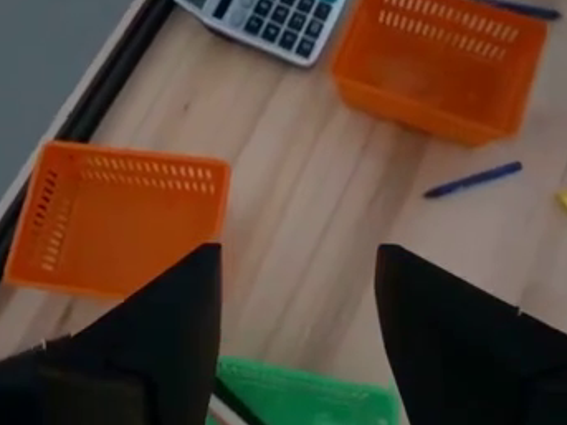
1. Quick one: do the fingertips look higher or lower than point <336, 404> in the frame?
Higher.
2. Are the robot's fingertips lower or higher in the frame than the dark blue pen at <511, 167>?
Lower.
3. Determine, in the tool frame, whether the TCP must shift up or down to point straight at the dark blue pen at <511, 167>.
Down.
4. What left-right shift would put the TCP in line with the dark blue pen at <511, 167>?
Right 20.1 cm.
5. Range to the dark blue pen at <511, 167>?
45.0 cm.
